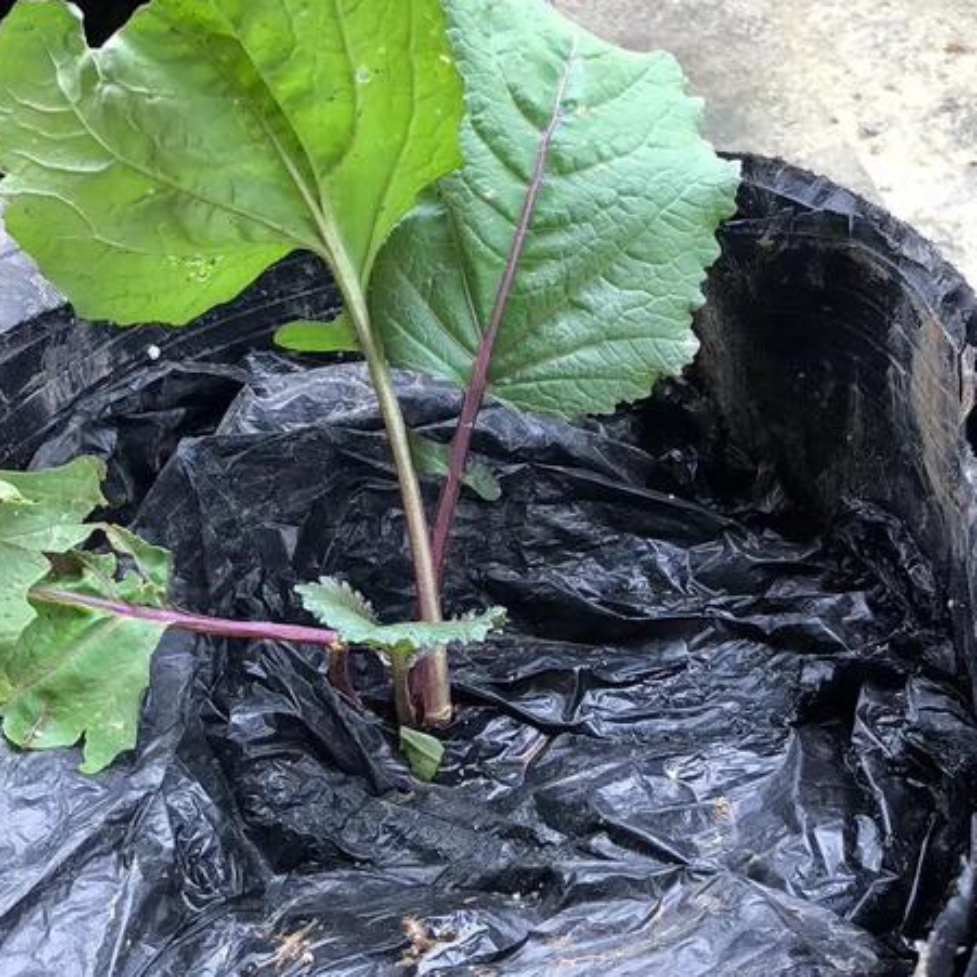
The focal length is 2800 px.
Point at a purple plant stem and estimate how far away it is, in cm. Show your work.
Location: (490, 341)
Edges: (436, 572), (568, 59)
Span in the image = √((568 − 436)² + (572 − 59)²) = 530 px
Physical span ≈ 13.0 cm
Depth = focal length × physical span / span in the image = 2800 × 13.0 / 530 = 68.7 cm
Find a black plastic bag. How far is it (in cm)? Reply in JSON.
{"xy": [401, 910], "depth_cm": 65.5}
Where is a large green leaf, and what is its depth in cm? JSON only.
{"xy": [222, 94], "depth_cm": 62.4}
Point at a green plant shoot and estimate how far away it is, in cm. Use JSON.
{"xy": [224, 180], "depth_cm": 64.0}
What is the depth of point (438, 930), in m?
0.65
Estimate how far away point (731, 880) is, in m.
0.64
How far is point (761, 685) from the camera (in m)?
0.69
